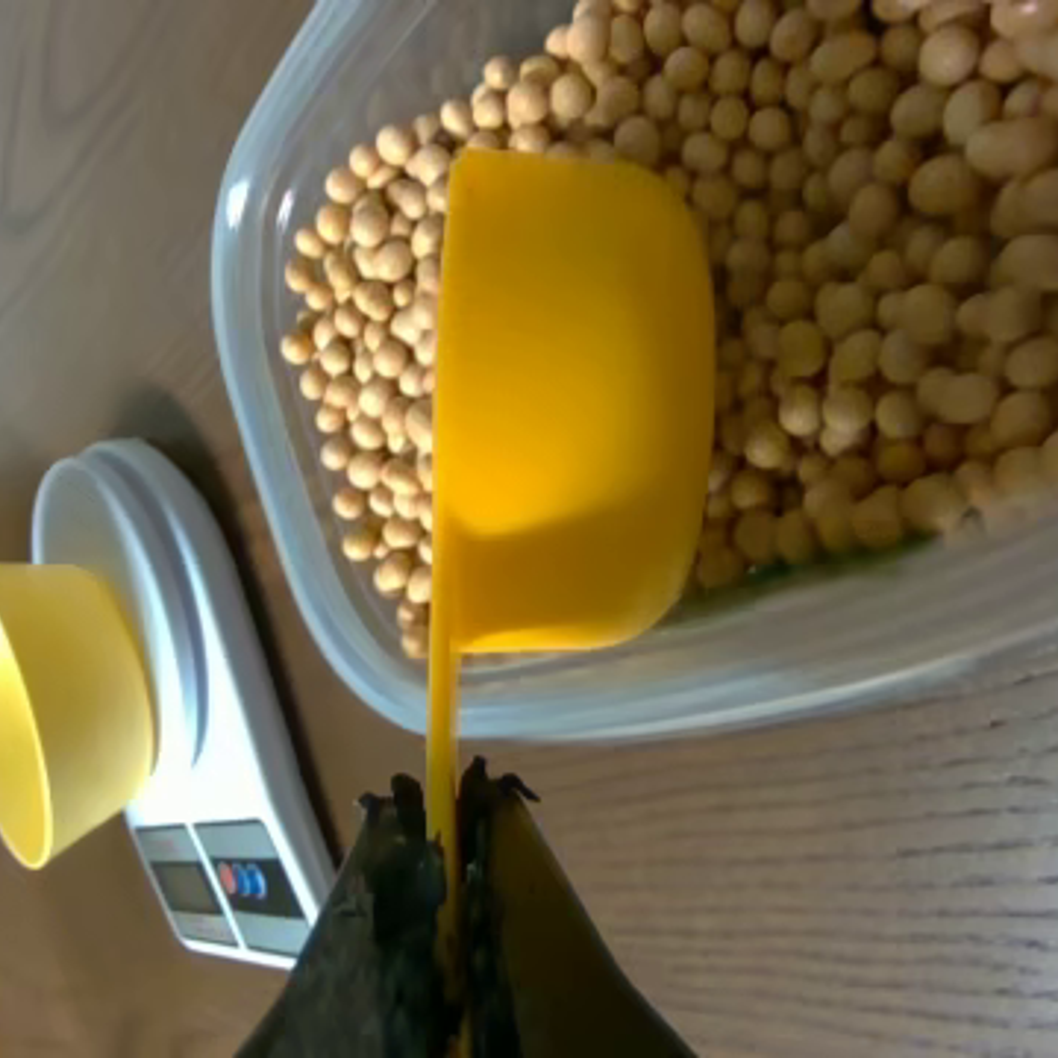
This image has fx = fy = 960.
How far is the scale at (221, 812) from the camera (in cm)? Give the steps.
Actual size ≈ 21.3 cm
Opposite edges: (93, 449), (276, 964)
Size in pixels = sqrt((276 - 93)^2 + (964 - 449)^2) = 547 px
Distance = focal length * actual size / size in pixels = 960 * 21.3 / 547 = 37.4 cm
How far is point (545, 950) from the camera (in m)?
0.064
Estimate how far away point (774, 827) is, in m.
0.199
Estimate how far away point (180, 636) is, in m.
0.338
